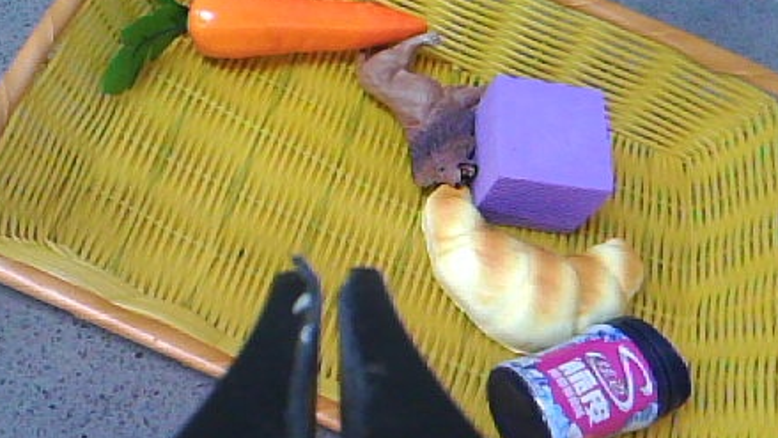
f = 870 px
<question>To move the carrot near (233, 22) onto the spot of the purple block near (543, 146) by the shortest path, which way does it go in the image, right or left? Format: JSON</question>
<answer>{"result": "right"}</answer>
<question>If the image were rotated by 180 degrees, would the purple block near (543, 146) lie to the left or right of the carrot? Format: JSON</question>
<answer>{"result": "left"}</answer>
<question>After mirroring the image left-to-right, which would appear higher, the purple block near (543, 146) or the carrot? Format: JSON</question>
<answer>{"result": "the carrot"}</answer>
